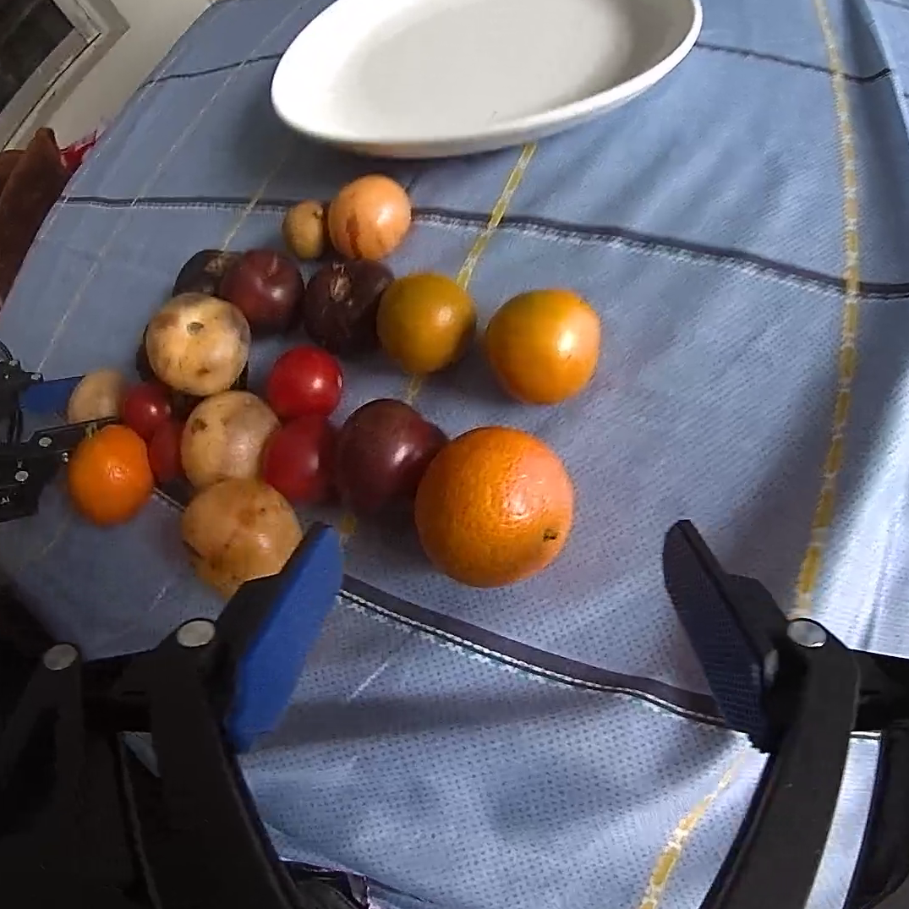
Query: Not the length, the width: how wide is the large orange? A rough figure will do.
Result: My estimate is 4 cm.
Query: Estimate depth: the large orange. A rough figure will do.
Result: Its depth is about 13 cm.
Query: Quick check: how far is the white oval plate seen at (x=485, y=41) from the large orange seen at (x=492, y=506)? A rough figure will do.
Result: About 28 cm apart.
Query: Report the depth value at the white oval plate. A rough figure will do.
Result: The camera is 27 cm from the white oval plate.
